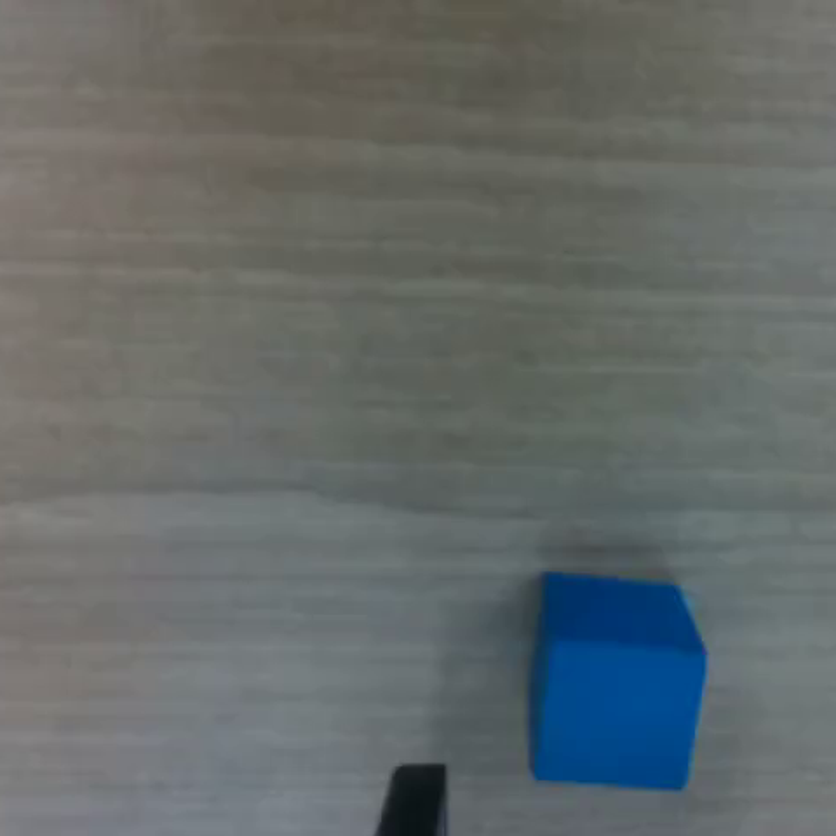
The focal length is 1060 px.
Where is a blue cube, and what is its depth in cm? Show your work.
Location: (617, 678)
Edges: (609, 782), (628, 581)
Span in pixels = √((628 - 609)² + (782 - 581)²) = 202 px
True span ≈ 3.4 cm
Distance from the camera = focal length × true span / span in pixels = 1060 × 3.4 / 202 = 17.8 cm
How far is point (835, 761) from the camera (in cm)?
20.6
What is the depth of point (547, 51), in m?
0.165
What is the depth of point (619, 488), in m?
0.187
